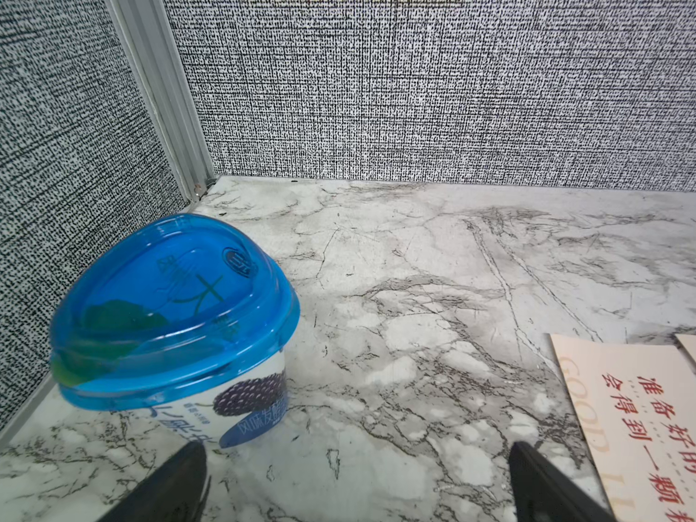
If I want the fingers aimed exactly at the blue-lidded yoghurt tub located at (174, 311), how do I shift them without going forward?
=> Left 7.5 centimetres / up 1.8 centimetres.
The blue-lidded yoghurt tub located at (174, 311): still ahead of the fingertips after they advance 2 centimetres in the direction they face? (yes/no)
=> Yes.
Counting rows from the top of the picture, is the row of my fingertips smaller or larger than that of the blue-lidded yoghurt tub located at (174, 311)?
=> Larger.
